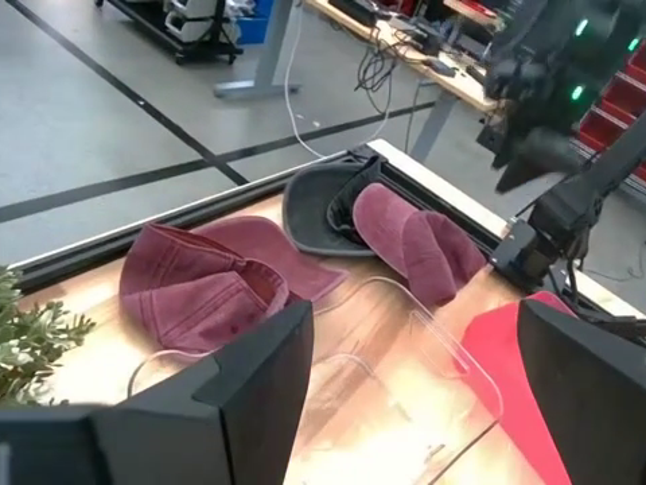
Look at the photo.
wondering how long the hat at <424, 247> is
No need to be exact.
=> 0.19 m.
